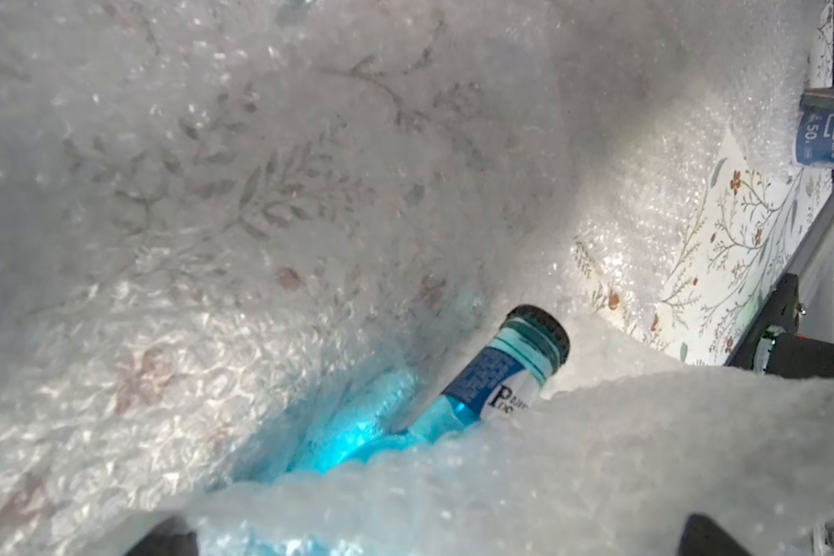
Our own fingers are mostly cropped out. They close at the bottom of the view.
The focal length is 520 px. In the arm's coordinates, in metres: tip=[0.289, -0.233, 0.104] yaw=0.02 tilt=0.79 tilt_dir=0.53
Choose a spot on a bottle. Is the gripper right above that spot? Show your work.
Bottle: pixel (517, 361)
Spot straight below the gripper: (245, 396)
Gap right in the picture ≈ 0.090 m
Gap up in the picture ≈ -0.002 m
Picture right, in the arm's axes = (cos(yaw), sin(yaw)) = (cos(0.02), sin(0.02)) = (1.000, 0.020)
Picture up, in the arm's axes = (-sin(yaw), cos(yaw)) = (-0.020, 1.000)
Move = gap right · picture right + gap up · picture up = 0.090 · (1.000, 0.020) + (-0.002) · (-0.020, 1.000) = (0.090, 0.000) m
Goal = tip + move = (0.289, -0.233) + (0.090, 0.000) = (0.379, -0.233) m
Distance to move = √(0.090² + 0.000²) = 0.090 m
Lined up (within 0.02 m)? 0.090 ≥ 0.02, so no
